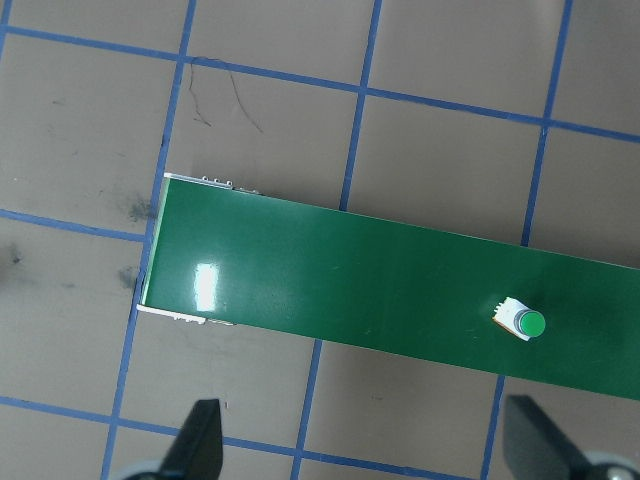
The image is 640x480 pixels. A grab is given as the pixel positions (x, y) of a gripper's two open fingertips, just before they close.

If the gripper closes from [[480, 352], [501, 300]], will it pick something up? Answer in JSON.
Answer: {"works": false, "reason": "slips"}

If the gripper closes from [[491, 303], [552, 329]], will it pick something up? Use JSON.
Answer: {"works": true}

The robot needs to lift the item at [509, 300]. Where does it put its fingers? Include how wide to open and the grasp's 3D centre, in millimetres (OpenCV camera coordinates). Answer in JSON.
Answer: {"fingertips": [[510, 344], [528, 297]], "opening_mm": 53, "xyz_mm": [206, 89, 490]}

